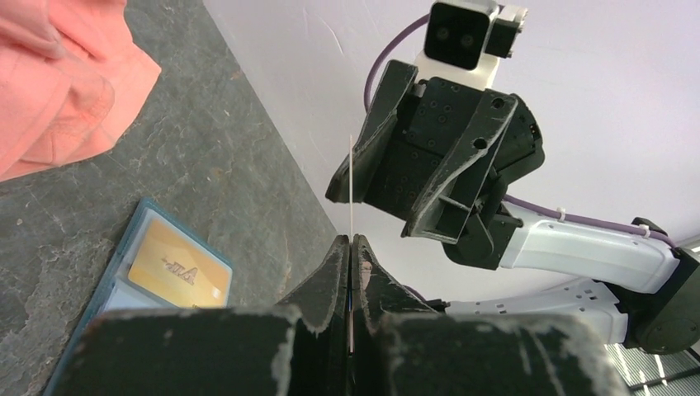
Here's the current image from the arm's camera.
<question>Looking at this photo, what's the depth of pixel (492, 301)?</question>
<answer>Measured from the camera, pixel (492, 301) is 456mm away.</answer>
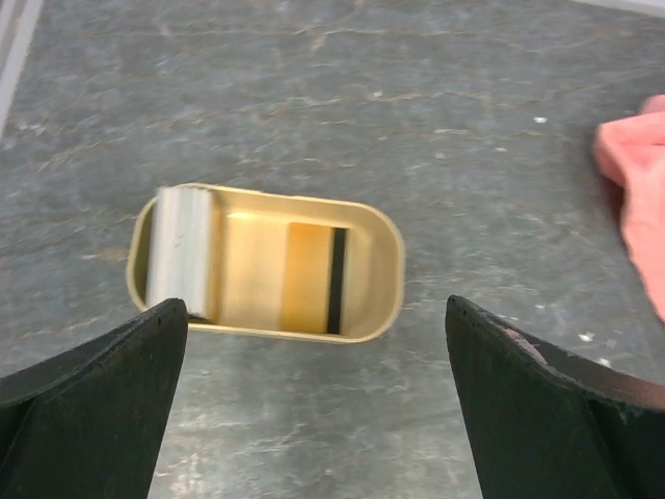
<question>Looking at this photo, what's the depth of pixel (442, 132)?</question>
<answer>Measured from the camera, pixel (442, 132) is 410mm away.</answer>
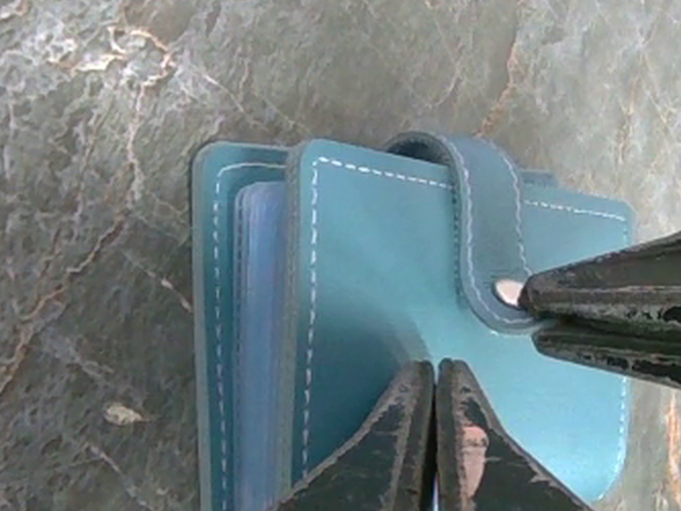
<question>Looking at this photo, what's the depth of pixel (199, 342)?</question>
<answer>Measured from the camera, pixel (199, 342) is 140mm away.</answer>
